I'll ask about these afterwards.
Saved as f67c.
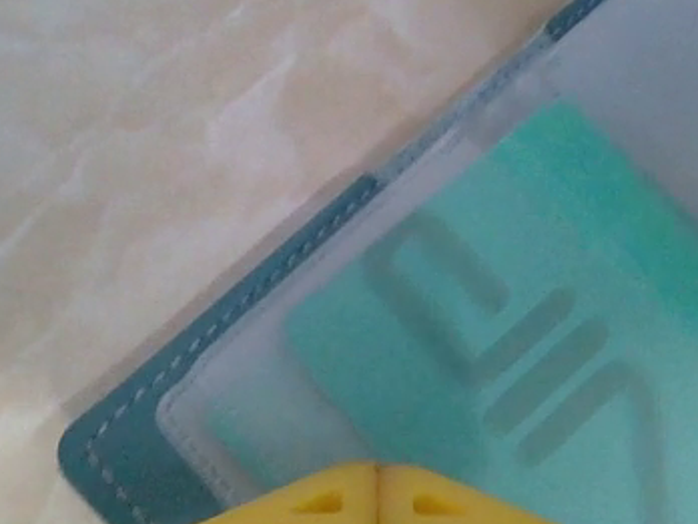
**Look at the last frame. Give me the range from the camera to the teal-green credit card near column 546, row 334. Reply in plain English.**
The range from the camera to the teal-green credit card near column 546, row 334 is 11.1 cm.

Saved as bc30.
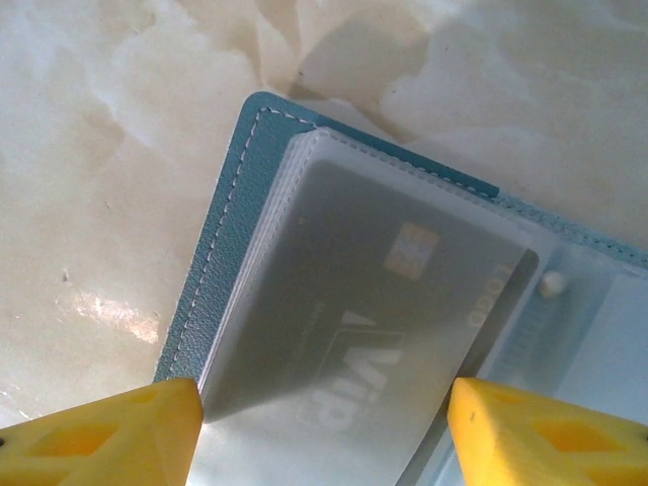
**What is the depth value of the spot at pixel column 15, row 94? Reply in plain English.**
In camera coordinates, the spot at pixel column 15, row 94 has a depth of 8.9 cm.

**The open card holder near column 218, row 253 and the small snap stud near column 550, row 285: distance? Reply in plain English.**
The distance from the open card holder near column 218, row 253 to the small snap stud near column 550, row 285 is 7.8 cm.

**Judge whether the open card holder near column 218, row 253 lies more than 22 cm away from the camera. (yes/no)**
no

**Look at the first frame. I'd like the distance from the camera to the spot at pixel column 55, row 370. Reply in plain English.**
The spot at pixel column 55, row 370 is at a depth of 10.8 cm.

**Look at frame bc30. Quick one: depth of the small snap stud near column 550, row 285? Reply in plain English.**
Seen from the camera, the small snap stud near column 550, row 285 lies at a depth of 9.3 cm.

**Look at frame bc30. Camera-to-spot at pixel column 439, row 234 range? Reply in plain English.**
The z-distance from the camera to the spot at pixel column 439, row 234 is 8.4 cm.

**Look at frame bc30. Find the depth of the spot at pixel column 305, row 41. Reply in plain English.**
The spot at pixel column 305, row 41 appears at a camera distance of 8.8 cm.

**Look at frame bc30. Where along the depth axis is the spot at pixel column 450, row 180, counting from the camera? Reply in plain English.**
The camera sees the spot at pixel column 450, row 180 at a depth of 9.1 cm.

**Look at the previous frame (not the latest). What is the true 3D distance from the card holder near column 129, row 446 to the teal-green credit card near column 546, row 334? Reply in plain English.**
The real-world distance between the card holder near column 129, row 446 and the teal-green credit card near column 546, row 334 is approximately 5.9 cm.

